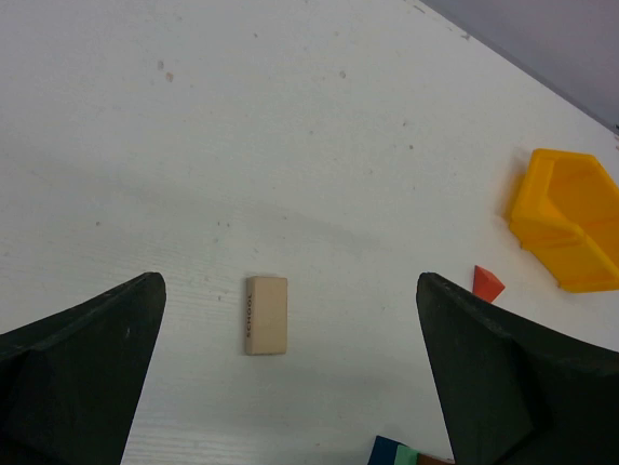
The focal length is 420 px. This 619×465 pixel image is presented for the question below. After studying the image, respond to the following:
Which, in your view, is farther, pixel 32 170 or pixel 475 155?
pixel 475 155

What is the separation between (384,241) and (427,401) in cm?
16.0

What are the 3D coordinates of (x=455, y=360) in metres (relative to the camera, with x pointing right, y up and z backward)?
(0.039, -0.035, -0.113)

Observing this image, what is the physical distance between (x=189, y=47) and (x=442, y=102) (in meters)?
0.304

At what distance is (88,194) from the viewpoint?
290mm

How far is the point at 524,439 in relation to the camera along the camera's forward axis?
0.253 ft

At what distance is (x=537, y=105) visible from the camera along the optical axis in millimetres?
622

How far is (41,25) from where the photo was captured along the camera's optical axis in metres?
0.297

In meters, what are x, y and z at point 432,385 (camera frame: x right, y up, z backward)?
(0.121, -0.151, -0.412)

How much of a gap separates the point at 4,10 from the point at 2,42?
0.082 feet

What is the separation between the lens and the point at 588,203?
1.822ft

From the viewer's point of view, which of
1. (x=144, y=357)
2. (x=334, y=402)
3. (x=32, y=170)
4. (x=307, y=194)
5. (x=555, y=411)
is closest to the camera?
(x=555, y=411)

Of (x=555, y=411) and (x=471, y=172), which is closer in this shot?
(x=555, y=411)

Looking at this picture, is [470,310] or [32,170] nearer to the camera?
[470,310]

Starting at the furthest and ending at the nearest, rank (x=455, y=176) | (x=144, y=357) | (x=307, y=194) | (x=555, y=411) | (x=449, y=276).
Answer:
(x=455, y=176)
(x=449, y=276)
(x=307, y=194)
(x=144, y=357)
(x=555, y=411)

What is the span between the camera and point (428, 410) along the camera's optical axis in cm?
40.3

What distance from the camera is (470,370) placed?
0.103m

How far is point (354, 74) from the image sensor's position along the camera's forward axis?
44.3 cm

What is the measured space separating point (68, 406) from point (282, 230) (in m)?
0.276

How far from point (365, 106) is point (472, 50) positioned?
232 mm

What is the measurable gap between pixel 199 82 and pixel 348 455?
335mm

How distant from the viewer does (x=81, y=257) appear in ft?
0.919

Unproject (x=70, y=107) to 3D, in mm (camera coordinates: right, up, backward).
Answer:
(-169, 88, -296)
